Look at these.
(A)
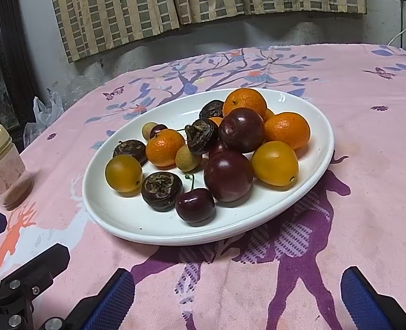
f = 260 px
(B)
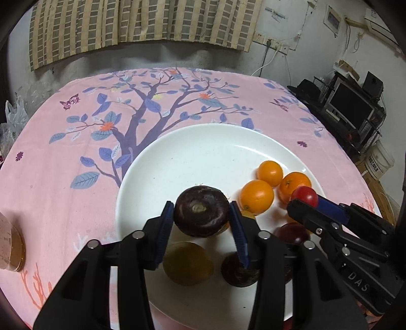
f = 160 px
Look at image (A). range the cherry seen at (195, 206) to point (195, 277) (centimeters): 5.2
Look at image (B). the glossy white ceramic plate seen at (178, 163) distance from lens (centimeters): 19.5
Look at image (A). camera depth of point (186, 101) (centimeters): 36.5
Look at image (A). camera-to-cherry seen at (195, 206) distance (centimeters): 19.2
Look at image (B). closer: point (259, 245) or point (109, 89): point (259, 245)
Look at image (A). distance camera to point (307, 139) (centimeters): 22.2
